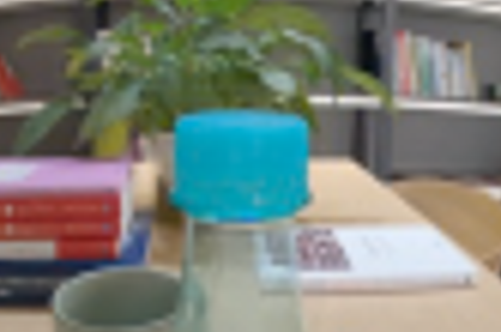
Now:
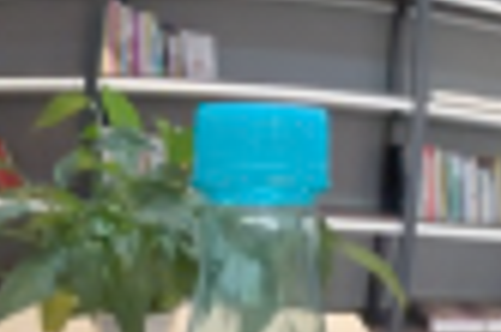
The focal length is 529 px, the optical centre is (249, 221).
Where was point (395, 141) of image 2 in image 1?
[369, 27]
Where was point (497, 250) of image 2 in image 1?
[469, 122]
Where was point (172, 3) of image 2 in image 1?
out of view
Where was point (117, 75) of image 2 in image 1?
out of view
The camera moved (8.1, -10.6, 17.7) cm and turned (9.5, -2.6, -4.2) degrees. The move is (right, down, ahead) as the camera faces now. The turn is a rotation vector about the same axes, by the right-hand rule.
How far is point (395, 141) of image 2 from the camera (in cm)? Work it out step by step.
Same point in image 1: (369, 27)
Lens distortion: too large to triangulate
Depth ≈ 198.3 cm
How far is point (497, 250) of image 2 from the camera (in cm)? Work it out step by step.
Same point in image 1: (469, 122)
Lens distortion: too large to triangulate
Depth ≈ 211.7 cm
